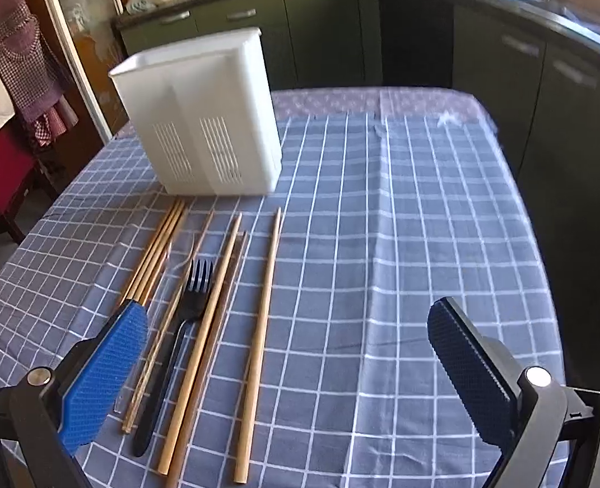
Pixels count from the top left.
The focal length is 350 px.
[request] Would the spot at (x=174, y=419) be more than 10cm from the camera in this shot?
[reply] yes
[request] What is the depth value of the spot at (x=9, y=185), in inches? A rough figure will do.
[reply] Approximately 41in.
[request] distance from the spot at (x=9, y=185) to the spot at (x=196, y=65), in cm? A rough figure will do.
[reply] They're about 136cm apart.
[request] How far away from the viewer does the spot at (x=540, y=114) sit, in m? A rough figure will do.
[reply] The depth is 0.65m.
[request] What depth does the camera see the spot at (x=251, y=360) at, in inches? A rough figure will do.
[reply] Somewhere near 9in.
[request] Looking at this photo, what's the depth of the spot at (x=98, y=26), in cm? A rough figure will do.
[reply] The camera is 117cm from the spot at (x=98, y=26).
